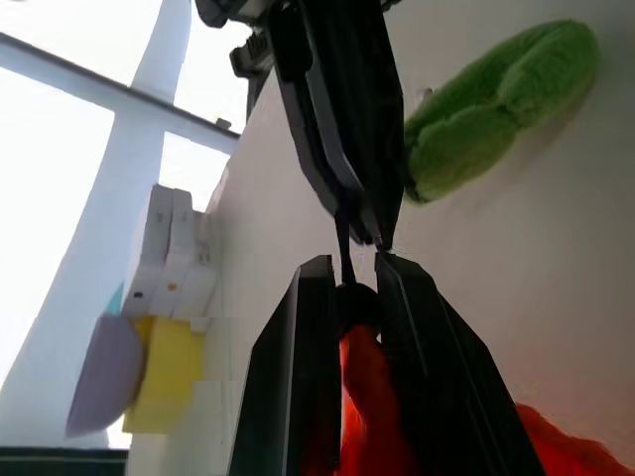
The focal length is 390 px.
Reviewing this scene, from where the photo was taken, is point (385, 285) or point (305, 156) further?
point (305, 156)

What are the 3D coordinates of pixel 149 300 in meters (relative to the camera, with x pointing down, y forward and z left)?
(0.070, 0.463, 0.201)

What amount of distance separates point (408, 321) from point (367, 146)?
5.5 cm

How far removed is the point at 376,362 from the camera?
0.076 metres

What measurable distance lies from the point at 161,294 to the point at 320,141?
0.403 m

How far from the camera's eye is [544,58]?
0.416 ft

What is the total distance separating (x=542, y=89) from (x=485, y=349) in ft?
0.328

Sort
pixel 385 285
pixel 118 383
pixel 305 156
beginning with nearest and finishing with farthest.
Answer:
pixel 385 285, pixel 305 156, pixel 118 383

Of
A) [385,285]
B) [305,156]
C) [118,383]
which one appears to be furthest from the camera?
[118,383]

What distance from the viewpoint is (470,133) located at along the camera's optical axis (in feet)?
0.398

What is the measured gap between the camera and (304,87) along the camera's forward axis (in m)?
0.114

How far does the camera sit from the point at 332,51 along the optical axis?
10.3cm

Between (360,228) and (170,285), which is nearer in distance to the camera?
(360,228)

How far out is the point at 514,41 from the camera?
139 millimetres

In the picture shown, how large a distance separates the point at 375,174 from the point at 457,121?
3.7 cm

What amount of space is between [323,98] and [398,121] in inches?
0.88

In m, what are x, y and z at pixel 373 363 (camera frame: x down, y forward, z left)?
(0.024, 0.076, -0.011)

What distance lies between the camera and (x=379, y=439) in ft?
0.213

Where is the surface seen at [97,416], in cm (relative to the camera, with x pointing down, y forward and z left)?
(17.8, 39.5, 22.6)

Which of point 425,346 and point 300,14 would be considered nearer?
point 425,346

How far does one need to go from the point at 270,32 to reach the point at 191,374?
41.5 cm

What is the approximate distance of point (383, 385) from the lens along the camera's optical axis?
71mm

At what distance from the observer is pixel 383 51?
10.5 centimetres
